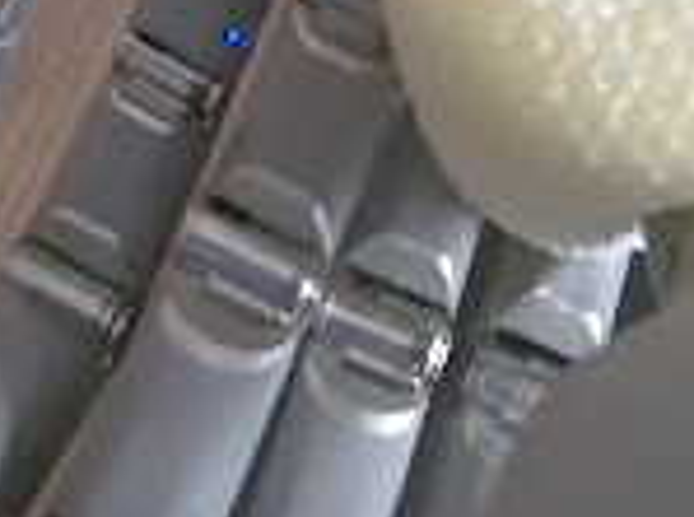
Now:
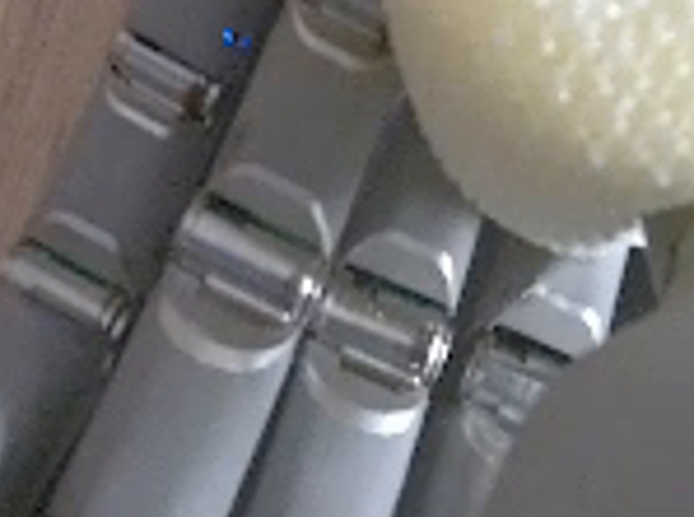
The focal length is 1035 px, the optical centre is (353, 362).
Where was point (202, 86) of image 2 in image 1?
moved
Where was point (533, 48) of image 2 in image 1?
moved
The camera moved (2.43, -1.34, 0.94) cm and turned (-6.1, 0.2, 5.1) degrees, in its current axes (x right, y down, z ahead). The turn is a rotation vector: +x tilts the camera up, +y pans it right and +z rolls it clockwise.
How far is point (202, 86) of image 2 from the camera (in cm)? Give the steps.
Same point in image 1: it moved, so can't triangulate
Depth ≈ 11.1 cm
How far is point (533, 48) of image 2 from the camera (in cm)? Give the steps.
Same point in image 1: it moved, so can't triangulate
Depth ≈ 7.3 cm
